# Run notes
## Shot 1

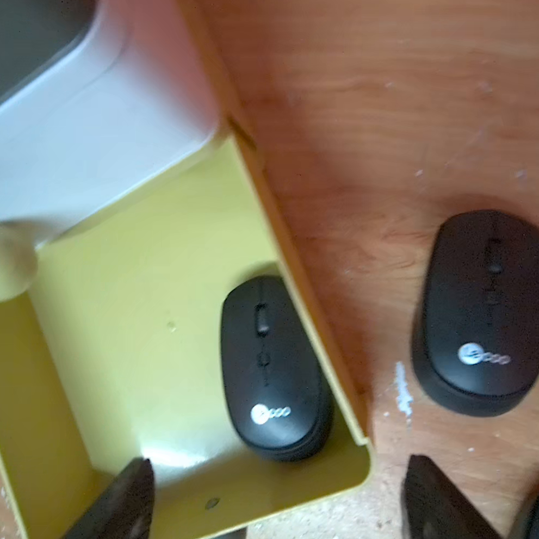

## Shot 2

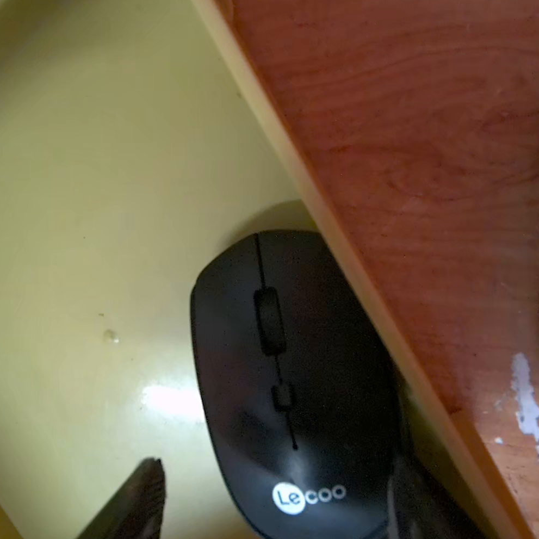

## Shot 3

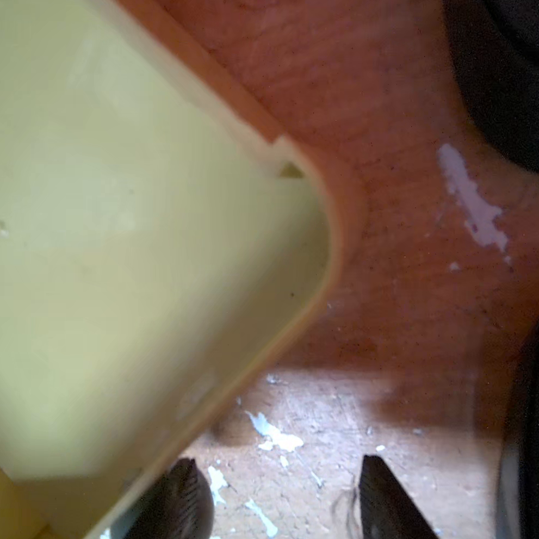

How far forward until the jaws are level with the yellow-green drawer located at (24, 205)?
That'd be 1.9 in.
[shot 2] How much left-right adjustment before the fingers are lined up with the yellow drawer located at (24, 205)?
Around 3.9 in to the left.
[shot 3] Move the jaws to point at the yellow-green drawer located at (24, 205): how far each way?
Shift it 3.2 in to the left and 2.1 in up.
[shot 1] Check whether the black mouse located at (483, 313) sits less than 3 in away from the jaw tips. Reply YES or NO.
NO
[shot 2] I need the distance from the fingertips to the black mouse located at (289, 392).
0.8 in in a straight line.
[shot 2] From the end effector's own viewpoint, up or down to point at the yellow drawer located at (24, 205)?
That's a move up.
